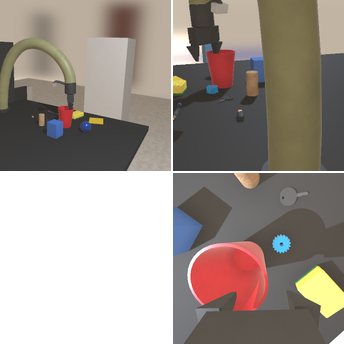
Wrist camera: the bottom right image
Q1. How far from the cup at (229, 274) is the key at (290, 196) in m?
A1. 0.166

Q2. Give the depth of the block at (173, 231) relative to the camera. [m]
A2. 0.167

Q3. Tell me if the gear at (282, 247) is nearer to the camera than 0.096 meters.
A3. No.

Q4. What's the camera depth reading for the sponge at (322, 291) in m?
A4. 0.199

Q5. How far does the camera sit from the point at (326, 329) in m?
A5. 0.257

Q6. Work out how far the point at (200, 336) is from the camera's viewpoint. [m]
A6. 0.075

